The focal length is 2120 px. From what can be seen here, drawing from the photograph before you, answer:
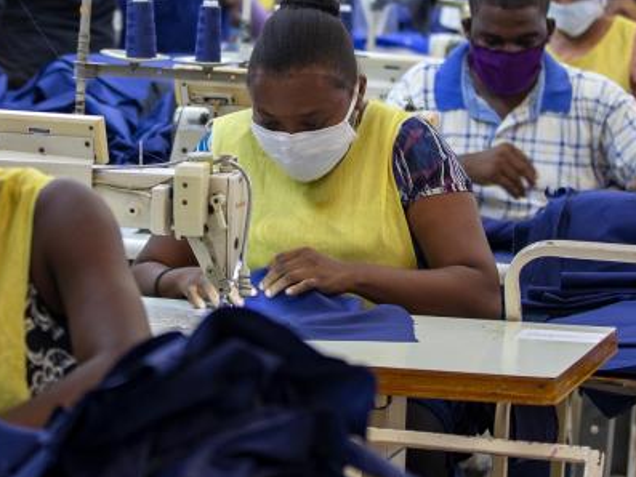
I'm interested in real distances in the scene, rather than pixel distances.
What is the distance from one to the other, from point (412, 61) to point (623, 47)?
1.85ft

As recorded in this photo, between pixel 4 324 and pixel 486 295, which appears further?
pixel 486 295

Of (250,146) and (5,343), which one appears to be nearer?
(5,343)

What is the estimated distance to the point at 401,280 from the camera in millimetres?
3489

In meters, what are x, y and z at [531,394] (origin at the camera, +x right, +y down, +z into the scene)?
(0.29, 0.21, 2.91)

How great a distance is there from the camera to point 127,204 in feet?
10.7

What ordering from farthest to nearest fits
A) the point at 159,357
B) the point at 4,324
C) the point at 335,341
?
the point at 335,341 → the point at 4,324 → the point at 159,357

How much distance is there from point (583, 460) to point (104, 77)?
2.19 meters

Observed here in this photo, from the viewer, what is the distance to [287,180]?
11.9 feet

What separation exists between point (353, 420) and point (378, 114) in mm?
1612

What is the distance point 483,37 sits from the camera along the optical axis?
4553 mm

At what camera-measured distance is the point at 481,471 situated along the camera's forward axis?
4.93 m

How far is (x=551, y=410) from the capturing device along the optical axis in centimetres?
356

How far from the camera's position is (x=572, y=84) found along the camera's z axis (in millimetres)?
4627

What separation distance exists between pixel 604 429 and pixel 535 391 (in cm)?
133

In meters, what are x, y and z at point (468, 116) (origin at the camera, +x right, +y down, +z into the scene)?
(0.33, -0.27, 4.63)

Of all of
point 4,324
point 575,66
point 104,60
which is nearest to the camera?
point 4,324

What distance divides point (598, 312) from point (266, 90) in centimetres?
83

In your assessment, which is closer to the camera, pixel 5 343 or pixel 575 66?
pixel 5 343

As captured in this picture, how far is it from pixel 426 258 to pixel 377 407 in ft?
1.89

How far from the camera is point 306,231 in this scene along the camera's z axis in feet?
11.9

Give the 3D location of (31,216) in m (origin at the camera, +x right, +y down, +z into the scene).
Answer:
(-0.34, -0.03, 2.52)

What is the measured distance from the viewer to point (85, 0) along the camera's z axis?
172 inches
